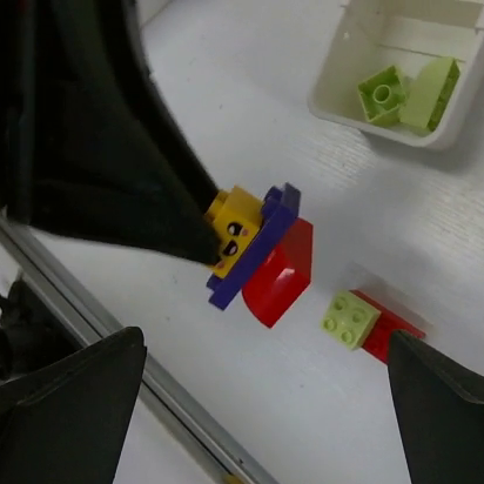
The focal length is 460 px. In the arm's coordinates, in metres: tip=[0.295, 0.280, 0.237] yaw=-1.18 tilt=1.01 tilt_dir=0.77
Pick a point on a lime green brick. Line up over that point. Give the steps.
Lime green brick: pixel (350, 317)
Where the gripper would land: (428, 313)
Offset right in the image: about -0.044 m
Offset up in the image: about -0.002 m
Image right, in the arm's axes = (cos(yaw), sin(yaw)) = (cos(-1.18), sin(-1.18)) = (0.381, -0.925)
Image up, in the arm's axes = (-sin(yaw), cos(yaw)) = (0.925, 0.381)
Move = offset right * image right + offset up * image up = -0.044 * (0.381, -0.925) + (-0.002) * (0.925, 0.381) = (-0.019, 0.040) m
Goal = tip + move = (0.295, 0.280) + (-0.019, 0.040) = (0.276, 0.320) m
Length of the move = sqrt((-0.019)^2 + 0.040^2) = 0.044 m
Lined up to begin with (within 0.02 m)? 0.044 >= 0.02, so no
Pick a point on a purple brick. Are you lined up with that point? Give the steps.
Purple brick: pixel (280, 210)
Where the gripper would land: (428, 313)
Offset right in the image: about -0.021 m
Offset up in the image: about 0.050 m
Image right, in the arm's axes = (cos(yaw), sin(yaw)) = (cos(-1.18), sin(-1.18)) = (0.381, -0.925)
Image up, in the arm's axes = (-sin(yaw), cos(yaw)) = (0.925, 0.381)
Move = offset right * image right + offset up * image up = -0.021 * (0.381, -0.925) + 0.050 * (0.925, 0.381) = (0.038, 0.038) m
Goal = tip + move = (0.295, 0.280) + (0.038, 0.038) = (0.333, 0.318) m
Length of the move = sqrt(0.038^2 + 0.038^2) = 0.054 m
Lined up (within 0.02 m)? 0.054 >= 0.02, so no
